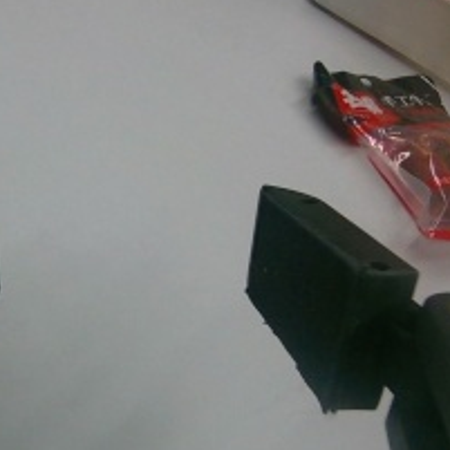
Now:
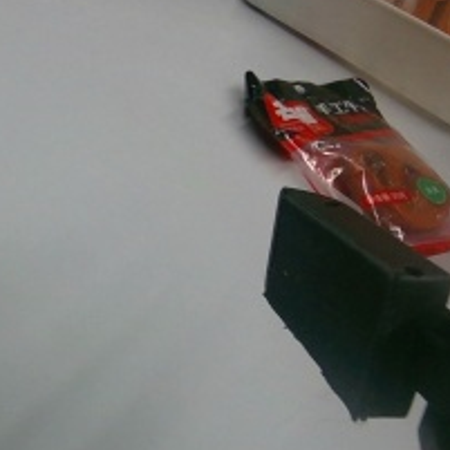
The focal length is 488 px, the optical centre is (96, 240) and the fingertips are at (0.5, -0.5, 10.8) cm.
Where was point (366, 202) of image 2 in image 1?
[433, 184]
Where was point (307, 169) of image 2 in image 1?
[374, 152]
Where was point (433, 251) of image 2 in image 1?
out of view
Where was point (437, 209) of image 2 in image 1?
out of view
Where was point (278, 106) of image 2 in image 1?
[346, 95]
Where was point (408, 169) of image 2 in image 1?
out of view
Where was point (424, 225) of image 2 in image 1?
out of view
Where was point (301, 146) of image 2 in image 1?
[368, 131]
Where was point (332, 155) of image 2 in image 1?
[399, 140]
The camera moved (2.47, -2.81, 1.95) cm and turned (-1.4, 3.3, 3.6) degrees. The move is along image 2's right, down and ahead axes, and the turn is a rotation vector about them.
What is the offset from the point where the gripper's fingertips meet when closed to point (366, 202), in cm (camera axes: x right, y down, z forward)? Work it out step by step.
In image 1: (433, 184)
Lens distortion: small
With the camera's turn undone = (433, 184) rotated by (1.4, -3.3, -3.6) degrees = (390, 155)
Parallax in y = 155 - 202 = -47 px
Pixels from centre = 155 - 240 = -85 px
Depth = (focal length * move down - pixels from centre * move ahead) / parallax = (488 * (-2.81) - (-85) * 1.95) / (-47) = (-1371.28 - (-165.75)) / (-47) = -1205.53 / (-47) = 25.6 cm
Right of the camera ≈ 14.4 cm
Down from the camera ≈ -2.0 cm
Offset = (right, down, depth) - fingertips = (14.4, -2.0, 25.6) - (0.5, -0.5, 10.8) = (13.9, -1.5, 14.8) cm
Between the fingers? no
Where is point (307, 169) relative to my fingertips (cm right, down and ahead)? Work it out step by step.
In image 1: (374, 152)
Lens distortion: small
With the camera's turn undone = (374, 152) rotated by (1.4, -3.3, -3.6) degrees = (333, 126)
Parallax in y = 126 - 169 = -43 px
Pixels from centre = 126 - 240 = -114 px
Depth = (focal length * move down - pixels from centre * move ahead) / parallax = (488 * (-2.81) - (-114) * 1.95) / (-43) = (-1371.28 - (-222.3)) / (-43) = -1148.98 / (-43) = 26.7 cm
Right of the camera ≈ 11.7 cm
Down from the camera ≈ -3.9 cm
Offset = (right, down, depth) - fingertips = (11.7, -3.9, 26.7) - (0.5, -0.5, 10.8) = (11.2, -3.4, 15.9) cm
Between the fingers? no
